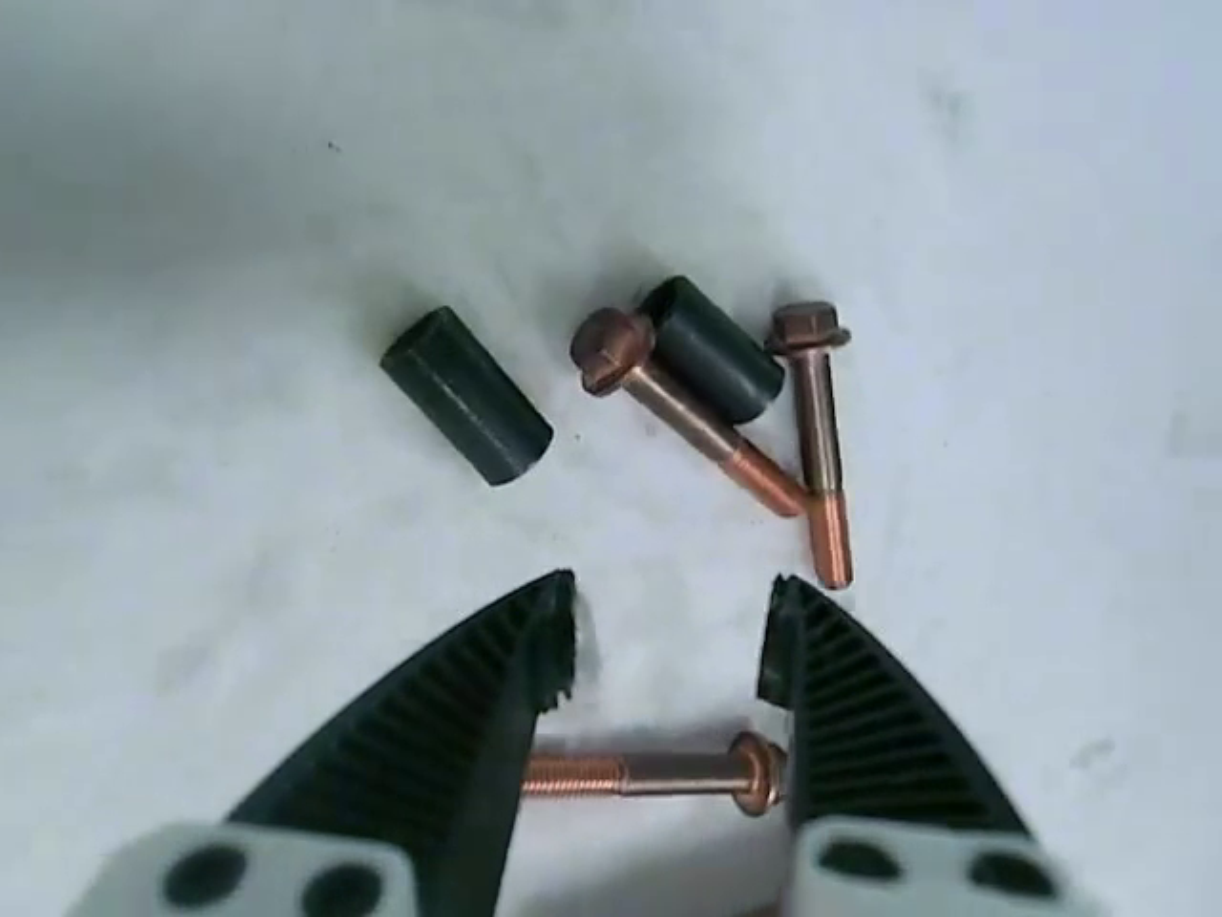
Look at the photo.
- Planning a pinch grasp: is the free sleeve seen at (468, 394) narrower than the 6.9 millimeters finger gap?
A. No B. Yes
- A
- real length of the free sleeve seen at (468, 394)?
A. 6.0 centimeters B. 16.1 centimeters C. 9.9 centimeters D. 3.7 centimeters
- D
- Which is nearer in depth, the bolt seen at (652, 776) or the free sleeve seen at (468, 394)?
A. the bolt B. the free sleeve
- B
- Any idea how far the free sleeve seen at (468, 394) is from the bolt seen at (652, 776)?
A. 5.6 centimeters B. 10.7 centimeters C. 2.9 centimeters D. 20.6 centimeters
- B
